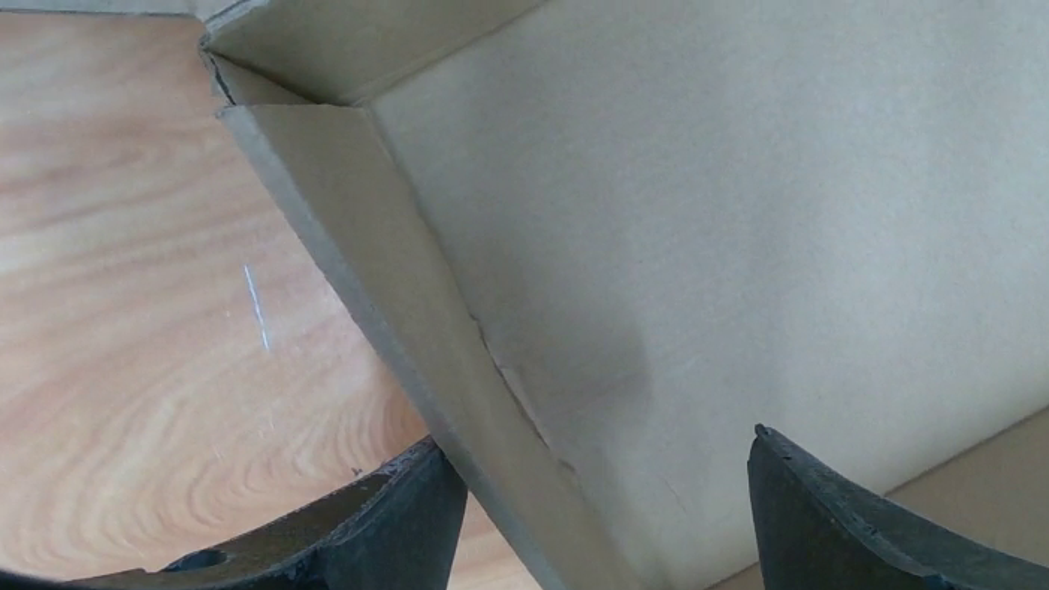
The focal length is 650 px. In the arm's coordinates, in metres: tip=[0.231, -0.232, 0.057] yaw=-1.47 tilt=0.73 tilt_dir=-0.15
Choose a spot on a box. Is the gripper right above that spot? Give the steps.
Box: at (680, 220)
Going straight down, the gripper lands at: (577, 396)
Gap right in the picture ≈ 0.028 m
Gap up in the picture ≈ 0.051 m
Picture right, in the arm's axes = (cos(yaw), sin(yaw)) = (cos(-1.47), sin(-1.47)) = (0.101, -0.995)
Picture up, in the arm's axes = (-sin(yaw), cos(yaw)) = (0.995, 0.101)
Move = gap right × picture right + gap up × picture up = 0.028 × (0.101, -0.995) + 0.051 × (0.995, 0.101) = (0.054, -0.023) m
New position = tip + move = (0.231, -0.232) + (0.054, -0.023) = (0.285, -0.255) m
Length of the move = √(0.054² + (-0.023)²) = 0.059 m
Lined up (within 0.02 m)? 0.059 ≥ 0.02, so no
